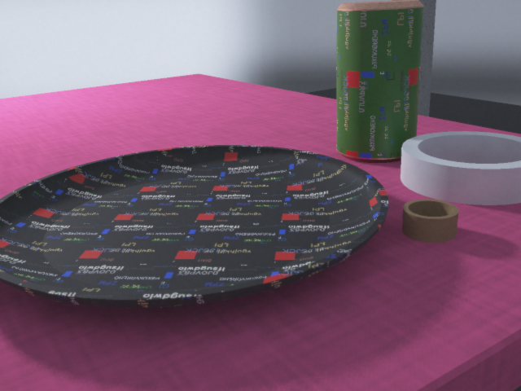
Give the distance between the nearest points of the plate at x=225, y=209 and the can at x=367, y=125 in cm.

4.9

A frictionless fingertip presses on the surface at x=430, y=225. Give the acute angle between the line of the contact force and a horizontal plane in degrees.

1

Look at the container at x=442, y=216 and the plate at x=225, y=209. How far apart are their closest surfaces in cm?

0.9

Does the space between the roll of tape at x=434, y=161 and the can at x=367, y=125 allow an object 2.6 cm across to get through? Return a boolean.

false

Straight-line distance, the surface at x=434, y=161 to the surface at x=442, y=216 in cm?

5.3

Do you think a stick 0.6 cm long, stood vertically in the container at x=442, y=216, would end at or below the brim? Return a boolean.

true

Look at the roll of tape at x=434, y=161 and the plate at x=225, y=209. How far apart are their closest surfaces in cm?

3.6

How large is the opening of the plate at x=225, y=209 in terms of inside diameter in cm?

22.9

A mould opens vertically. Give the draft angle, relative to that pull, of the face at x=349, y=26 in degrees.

0

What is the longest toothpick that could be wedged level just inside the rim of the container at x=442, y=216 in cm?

2.4

